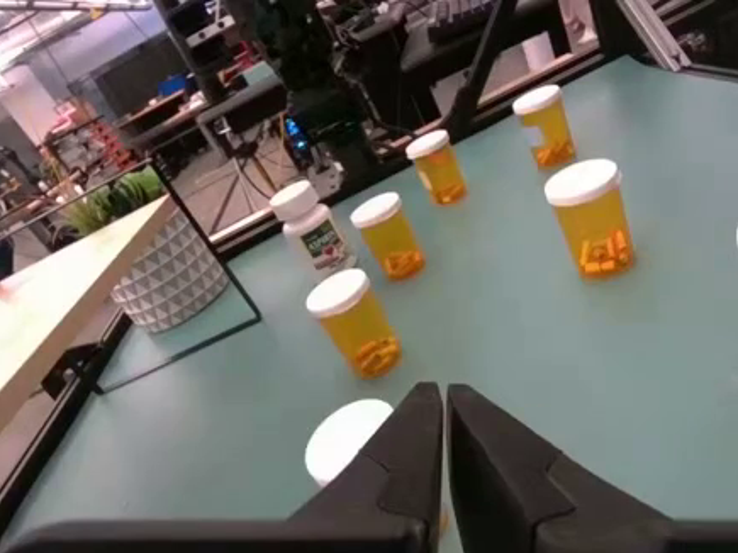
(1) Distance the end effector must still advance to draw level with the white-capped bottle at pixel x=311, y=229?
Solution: Looks like 35.1 centimeters.
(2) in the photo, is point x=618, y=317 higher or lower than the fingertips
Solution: In the photo, point x=618, y=317 appears higher than the fingertips.
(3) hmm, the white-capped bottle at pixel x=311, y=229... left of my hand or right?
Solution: Left.
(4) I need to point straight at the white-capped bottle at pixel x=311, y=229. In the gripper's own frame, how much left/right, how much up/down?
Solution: You'd move 7.9 centimeters to the left and 3.7 centimeters down.
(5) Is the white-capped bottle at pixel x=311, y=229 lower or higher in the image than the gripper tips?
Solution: In the image, the white-capped bottle at pixel x=311, y=229 appears higher than the gripper tips.
